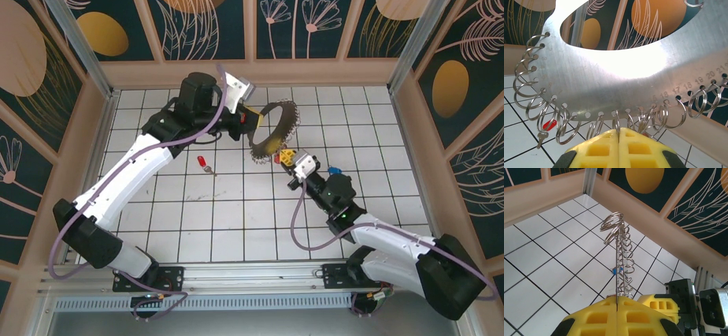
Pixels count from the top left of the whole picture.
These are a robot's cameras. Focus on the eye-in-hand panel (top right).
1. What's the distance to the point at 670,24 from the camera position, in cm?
53.5cm.
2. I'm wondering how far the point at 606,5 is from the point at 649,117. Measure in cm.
73.5cm.
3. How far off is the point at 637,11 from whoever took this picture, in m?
0.604m.
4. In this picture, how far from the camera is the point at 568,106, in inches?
4.3in.
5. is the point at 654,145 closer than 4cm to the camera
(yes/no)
No.
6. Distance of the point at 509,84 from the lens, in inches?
20.6in.
